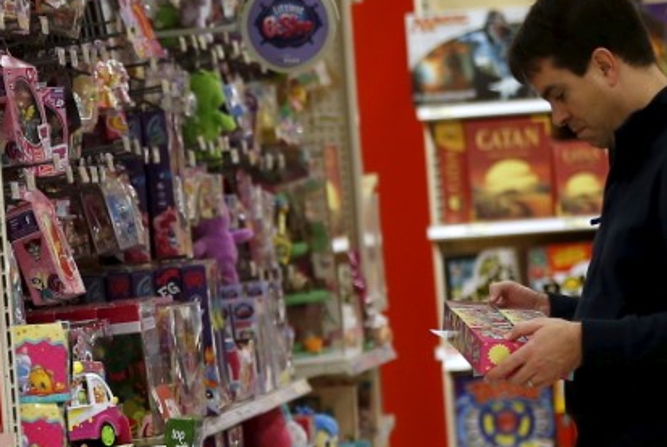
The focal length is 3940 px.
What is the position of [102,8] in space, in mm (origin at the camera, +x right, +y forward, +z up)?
(-506, 8624, 471)

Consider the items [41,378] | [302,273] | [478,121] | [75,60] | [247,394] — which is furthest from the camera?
[478,121]

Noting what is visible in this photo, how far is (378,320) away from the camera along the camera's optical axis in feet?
40.3

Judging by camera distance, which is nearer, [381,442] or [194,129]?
[194,129]

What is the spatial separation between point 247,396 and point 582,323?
317 centimetres

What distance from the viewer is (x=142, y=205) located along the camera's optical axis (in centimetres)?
911

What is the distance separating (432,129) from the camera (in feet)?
47.2

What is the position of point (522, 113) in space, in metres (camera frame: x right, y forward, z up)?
(0.68, 14.27, 0.40)

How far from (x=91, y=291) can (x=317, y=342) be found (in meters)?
2.75

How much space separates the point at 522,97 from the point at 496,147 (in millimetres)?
231

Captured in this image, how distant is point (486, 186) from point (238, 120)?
4.05 meters

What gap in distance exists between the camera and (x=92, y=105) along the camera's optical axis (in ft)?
26.5

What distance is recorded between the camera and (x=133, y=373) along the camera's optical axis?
8.09 m

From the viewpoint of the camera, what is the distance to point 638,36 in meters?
6.91

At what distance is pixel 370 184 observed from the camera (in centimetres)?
1224

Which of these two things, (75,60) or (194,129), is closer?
(75,60)

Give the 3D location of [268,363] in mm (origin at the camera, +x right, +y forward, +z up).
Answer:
(-165, 10057, -359)

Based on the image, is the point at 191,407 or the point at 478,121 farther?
the point at 478,121

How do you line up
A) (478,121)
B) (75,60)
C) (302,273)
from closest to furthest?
(75,60) → (302,273) → (478,121)

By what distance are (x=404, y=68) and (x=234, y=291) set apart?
572cm

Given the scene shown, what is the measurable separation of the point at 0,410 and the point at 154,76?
97.2 inches

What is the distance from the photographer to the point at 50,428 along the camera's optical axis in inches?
267

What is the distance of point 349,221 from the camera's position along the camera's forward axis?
12.2m
